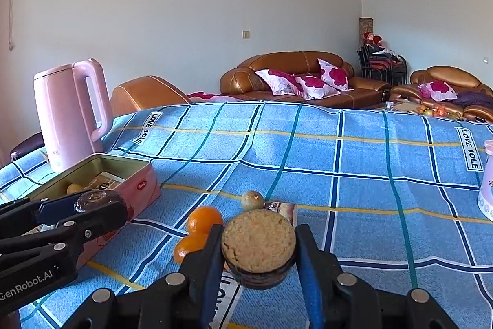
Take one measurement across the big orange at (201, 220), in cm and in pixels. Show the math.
Actual size ≈ 3.5 cm
Edge pixels: (187, 230), (218, 210)
Size in the image = √((218 - 187)² + (230 - 210)²) = 37 px
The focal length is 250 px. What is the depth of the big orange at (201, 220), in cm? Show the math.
Depth = focal length · actual size / size in the image = 250 · 3.5 / 37 = 23.6 cm
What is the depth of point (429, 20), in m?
2.725
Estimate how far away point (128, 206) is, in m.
0.263
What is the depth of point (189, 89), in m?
2.442
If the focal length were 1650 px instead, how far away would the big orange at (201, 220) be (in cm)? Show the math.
Depth = focal length · actual size / size in the image = 1650 · 3.5 / 37 = 156.1 cm
